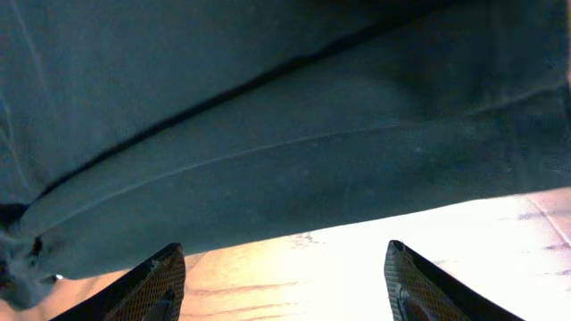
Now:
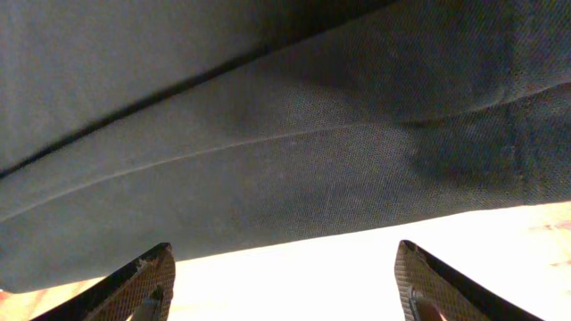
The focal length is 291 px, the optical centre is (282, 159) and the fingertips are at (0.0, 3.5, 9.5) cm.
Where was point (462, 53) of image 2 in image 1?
[454, 67]
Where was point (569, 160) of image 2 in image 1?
[550, 155]
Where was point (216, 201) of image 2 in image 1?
[249, 196]
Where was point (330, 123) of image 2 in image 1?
[346, 127]
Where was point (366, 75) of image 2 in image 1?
[375, 88]
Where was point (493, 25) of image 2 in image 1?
[479, 44]
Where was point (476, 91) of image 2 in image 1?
[468, 98]
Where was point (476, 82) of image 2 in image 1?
[467, 91]
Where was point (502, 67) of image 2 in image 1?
[487, 78]
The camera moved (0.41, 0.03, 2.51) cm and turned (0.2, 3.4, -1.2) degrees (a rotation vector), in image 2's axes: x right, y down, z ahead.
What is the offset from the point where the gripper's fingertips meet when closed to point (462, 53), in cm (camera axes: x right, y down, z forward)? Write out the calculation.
Match in image 1: (454, 67)
Lens distortion: small
Corrected for the turn = (454, 67) rotated by (-0.2, -3.4, 1.2) degrees = (433, 74)
Shift in x = 433 - 462 = -29 px
Pixels from centre = 433 - 282 = 151 px
Depth = (focal length * move right - pixels from centre * move ahead) / shift = (291 * 0.41 - 151 * 2.51) / (-29) = (119.31 - 379.01) / (-29) = -259.7 / (-29) = 9.0 cm
Right of the camera = (x - centre x) * depth / focal length = (462 - 282) * 9.0 / 291 = 5.6 cm
Down from the camera = (y - centre y) * depth / focal length = (53 - 159) * 9.0 / 291 = -3.3 cm
Offset = (right, down, depth) - fingertips = (5.6, -3.3, 9.0) - (0.0, 3.5, 9.5) = (5.6, -6.8, -0.5) cm
Between the fingers? no
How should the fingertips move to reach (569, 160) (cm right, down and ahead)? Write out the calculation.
Match in image 1: (550, 155)
Lens distortion: small
Corrected for the turn = (550, 155) rotated by (-0.2, -3.4, 1.2) degrees = (520, 161)
Shift in x = 520 - 569 = -49 px
Pixels from centre = 520 - 282 = 238 px
Depth = (focal length * move right - pixels from centre * move ahead) / shift = (291 * 0.41 - 238 * 2.51) / (-49) = (119.31 - 597.38) / (-49) = -478.07 / (-49) = 9.8 cm
Right of the camera = (x - centre x) * depth / focal length = (569 - 282) * 9.8 / 291 = 9.7 cm
Down from the camera = (y - centre y) * depth / focal length = (160 - 159) * 9.8 / 291 = 0.0 cm
Offset = (right, down, depth) - fingertips = (9.7, 0.0, 9.8) - (0.0, 3.5, 9.5) = (9.7, -3.5, 0.3) cm
Between the fingers? no
